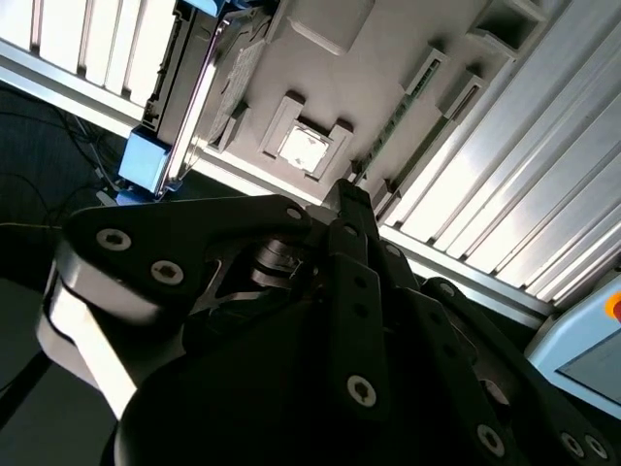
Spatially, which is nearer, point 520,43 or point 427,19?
point 520,43

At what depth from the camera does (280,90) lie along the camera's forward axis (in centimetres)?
31.3

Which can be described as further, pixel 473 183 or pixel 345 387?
pixel 473 183

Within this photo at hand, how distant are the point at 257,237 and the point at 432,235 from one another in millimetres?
314

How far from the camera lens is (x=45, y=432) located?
42.78 inches

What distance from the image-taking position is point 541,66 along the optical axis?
0.295 metres

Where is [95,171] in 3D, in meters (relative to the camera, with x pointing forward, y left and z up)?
(1.300, 0.728, 0.203)

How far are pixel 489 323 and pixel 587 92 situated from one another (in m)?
0.285

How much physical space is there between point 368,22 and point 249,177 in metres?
0.168

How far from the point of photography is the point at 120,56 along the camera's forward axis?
1.040 feet

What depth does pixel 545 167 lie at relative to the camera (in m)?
0.337

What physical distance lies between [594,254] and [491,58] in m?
0.231

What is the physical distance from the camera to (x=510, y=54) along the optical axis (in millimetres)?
257

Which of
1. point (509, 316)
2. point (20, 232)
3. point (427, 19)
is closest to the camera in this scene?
point (427, 19)

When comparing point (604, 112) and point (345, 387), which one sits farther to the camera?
point (604, 112)

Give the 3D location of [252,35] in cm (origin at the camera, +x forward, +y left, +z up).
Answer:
(21.9, 3.2, 11.2)

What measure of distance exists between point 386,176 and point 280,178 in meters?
0.097

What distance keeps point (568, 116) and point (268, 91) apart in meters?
0.247

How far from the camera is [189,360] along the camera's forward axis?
0.213 feet

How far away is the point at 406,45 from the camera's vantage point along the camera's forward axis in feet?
0.947

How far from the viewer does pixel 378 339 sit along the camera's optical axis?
79 millimetres

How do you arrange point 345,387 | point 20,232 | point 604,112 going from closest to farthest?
point 345,387 < point 604,112 < point 20,232

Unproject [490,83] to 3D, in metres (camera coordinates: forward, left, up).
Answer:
(0.303, -0.145, 0.117)
